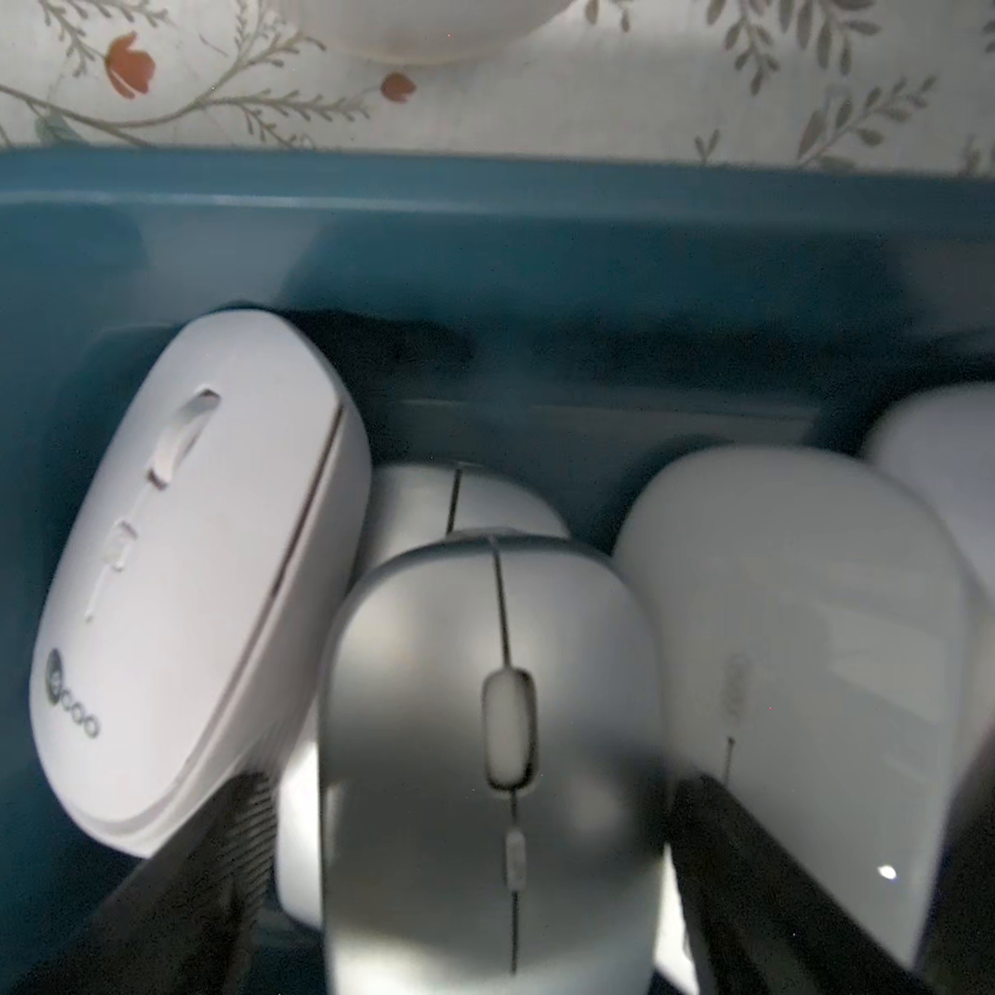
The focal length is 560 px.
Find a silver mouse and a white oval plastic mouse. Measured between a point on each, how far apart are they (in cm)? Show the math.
Silver mouse: at (493, 775), depth ≈ 8.3 cm
White oval plastic mouse: at (797, 575), depth ≈ 8.7 cm
Offset in the image plane ≈ 5.5 cm
Depth offset = 8.7 − 8.3 = 0.4 cm
Straight-line distance = √(offset in the image plane² + depth offset²) = √(5.5² + 0.4²) = 5.5 cm
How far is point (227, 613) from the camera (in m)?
0.085
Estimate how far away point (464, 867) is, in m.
0.083
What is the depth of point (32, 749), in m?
0.113
